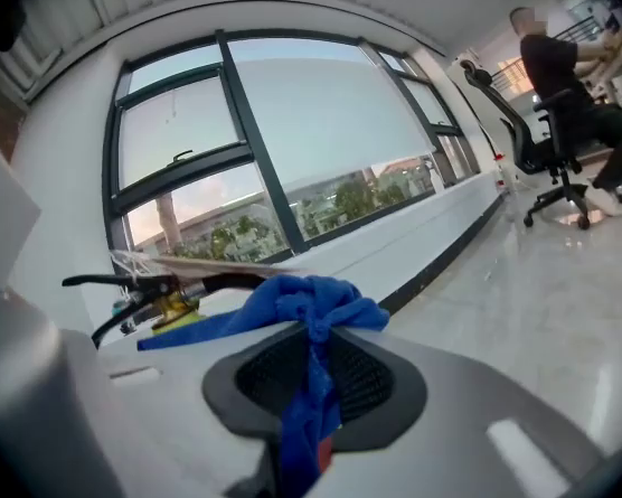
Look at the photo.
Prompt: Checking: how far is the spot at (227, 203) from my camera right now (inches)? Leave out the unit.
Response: 33.7

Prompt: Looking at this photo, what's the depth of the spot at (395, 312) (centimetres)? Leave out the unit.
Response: 66.2

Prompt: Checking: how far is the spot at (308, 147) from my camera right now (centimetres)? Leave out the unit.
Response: 97.1

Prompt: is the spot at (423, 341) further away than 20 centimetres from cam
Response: yes

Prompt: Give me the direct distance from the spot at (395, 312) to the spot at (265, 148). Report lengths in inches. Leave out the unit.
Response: 40.9

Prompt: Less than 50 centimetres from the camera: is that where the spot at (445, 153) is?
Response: no

